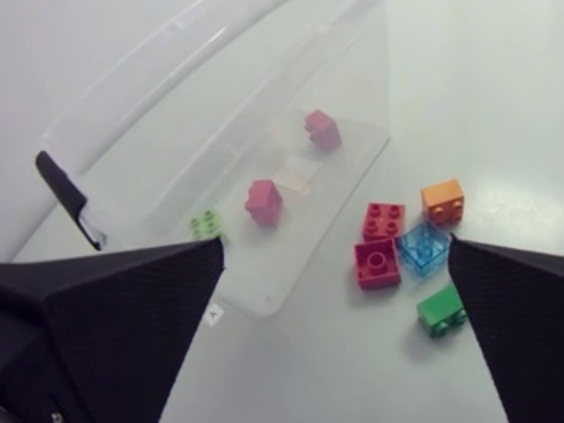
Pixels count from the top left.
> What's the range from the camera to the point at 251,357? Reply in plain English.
The distance between the lens and the point at 251,357 is 27.7 centimeters.
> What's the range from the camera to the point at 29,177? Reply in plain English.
The distance between the lens and the point at 29,177 is 46.9 centimeters.
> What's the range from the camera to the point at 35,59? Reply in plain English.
The distance between the lens and the point at 35,59 is 40.5 centimeters.
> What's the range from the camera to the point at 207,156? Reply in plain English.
The distance between the lens and the point at 207,156 is 15.6 centimeters.
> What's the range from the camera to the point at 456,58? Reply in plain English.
The distance between the lens and the point at 456,58 is 39.4 centimeters.
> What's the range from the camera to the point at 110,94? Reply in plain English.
The distance between the lens and the point at 110,94 is 26.9 centimeters.
